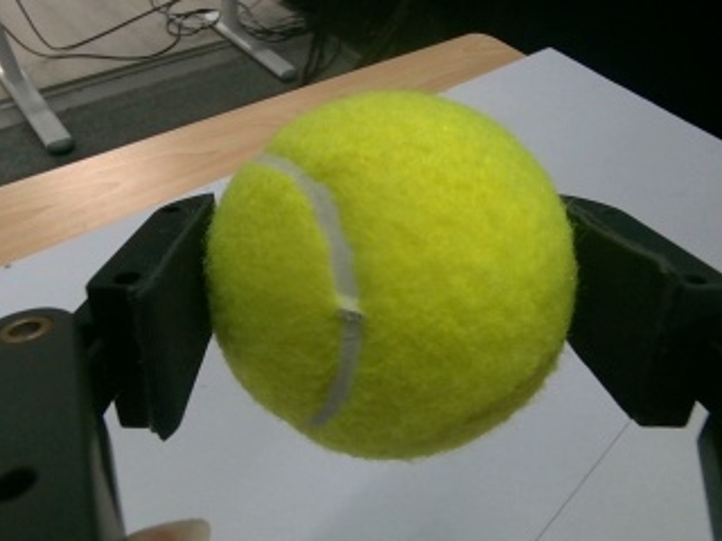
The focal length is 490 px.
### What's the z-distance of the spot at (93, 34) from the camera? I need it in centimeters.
~184.3 cm

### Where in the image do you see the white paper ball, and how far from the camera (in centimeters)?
I don't see the white paper ball anywhere in the frame.

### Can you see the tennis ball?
yes

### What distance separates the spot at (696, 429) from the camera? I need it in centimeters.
~28.2 cm

